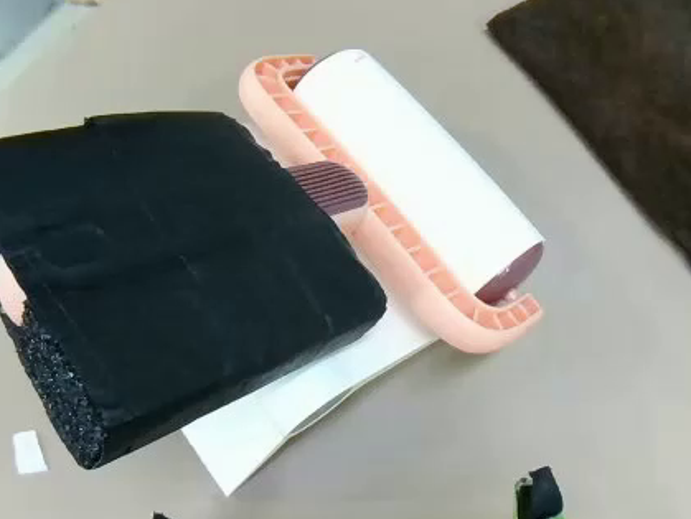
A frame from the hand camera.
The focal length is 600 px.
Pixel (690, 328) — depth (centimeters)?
Around 23.3 centimeters.
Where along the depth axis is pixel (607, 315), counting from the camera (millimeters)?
Around 238 millimeters.
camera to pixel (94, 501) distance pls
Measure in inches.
Around 9.2 inches.
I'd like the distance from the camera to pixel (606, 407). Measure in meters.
Around 0.228 meters.
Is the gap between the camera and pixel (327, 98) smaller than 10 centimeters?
No.
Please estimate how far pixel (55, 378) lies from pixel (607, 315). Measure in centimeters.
Around 21.4 centimeters.
